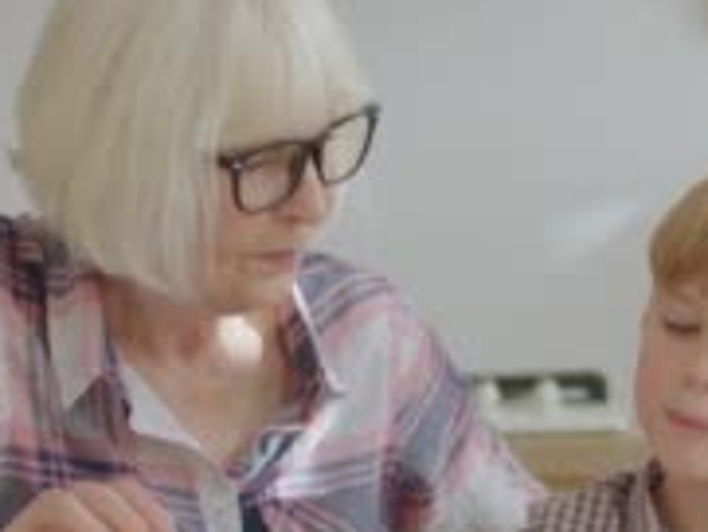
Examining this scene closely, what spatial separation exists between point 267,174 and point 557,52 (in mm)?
1689

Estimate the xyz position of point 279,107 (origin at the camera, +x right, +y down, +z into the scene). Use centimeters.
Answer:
(-5, -10, 226)

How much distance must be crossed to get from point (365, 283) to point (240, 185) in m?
0.24

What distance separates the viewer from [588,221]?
3.93 metres

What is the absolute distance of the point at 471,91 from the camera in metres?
3.95

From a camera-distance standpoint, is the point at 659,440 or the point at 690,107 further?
the point at 690,107

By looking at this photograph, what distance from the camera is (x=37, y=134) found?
2323mm

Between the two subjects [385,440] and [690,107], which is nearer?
[385,440]

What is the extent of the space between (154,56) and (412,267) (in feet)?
5.54

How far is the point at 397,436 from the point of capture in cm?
247

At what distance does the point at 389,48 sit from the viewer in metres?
3.94

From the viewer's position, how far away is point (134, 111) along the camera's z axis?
7.44ft

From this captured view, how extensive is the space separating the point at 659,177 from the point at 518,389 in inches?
15.2

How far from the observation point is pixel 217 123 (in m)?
2.26

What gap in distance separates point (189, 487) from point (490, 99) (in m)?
1.62

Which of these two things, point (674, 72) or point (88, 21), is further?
point (674, 72)

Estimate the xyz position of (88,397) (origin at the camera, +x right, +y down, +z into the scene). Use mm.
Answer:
(-171, 84, 2365)

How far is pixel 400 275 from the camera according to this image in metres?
3.94

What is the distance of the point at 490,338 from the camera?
3936mm

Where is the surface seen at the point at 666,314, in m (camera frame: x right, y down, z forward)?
(0.19, 0.03, 2.17)

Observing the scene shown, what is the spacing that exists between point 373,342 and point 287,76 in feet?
0.88
